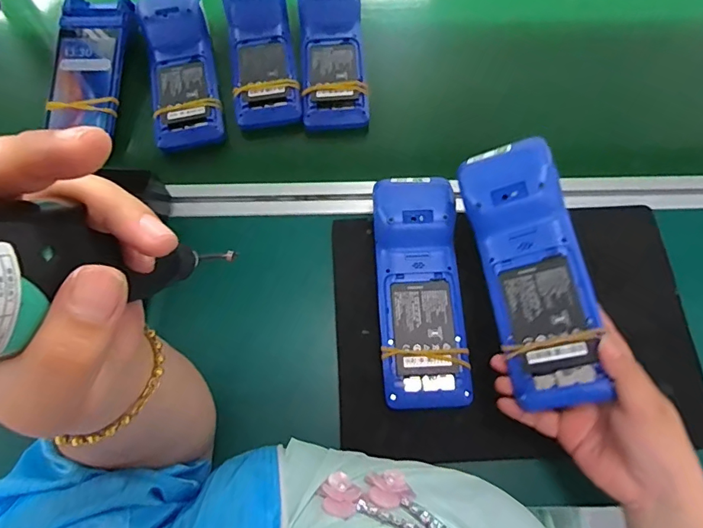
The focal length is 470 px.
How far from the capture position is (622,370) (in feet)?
1.17

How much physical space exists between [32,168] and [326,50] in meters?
0.53

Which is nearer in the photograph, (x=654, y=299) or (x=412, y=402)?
(x=412, y=402)

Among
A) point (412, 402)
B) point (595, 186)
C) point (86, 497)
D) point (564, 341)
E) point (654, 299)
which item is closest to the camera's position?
point (86, 497)

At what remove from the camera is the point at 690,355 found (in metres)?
0.47

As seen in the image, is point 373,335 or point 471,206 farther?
point 373,335

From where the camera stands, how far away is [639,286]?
506 mm

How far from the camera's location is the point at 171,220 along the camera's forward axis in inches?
20.93

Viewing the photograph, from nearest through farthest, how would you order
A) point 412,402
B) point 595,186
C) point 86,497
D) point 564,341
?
point 86,497
point 564,341
point 412,402
point 595,186

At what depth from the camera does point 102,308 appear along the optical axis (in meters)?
0.14

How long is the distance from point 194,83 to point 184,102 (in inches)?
1.34

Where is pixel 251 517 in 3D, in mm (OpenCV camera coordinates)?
(-66, 166, 310)

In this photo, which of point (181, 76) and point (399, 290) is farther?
point (181, 76)

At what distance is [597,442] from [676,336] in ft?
0.58

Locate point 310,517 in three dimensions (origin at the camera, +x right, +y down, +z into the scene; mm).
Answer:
(-27, 170, 318)

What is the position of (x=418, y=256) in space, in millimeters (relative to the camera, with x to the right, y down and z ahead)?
(67, -7, 473)

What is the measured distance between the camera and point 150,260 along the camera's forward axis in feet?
0.61

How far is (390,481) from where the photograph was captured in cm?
35.2

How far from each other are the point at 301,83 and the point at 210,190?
0.17 metres

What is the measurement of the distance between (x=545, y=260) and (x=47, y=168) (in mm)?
372

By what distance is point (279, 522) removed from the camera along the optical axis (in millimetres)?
307

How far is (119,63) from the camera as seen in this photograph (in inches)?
23.01

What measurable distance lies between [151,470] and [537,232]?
1.166 feet
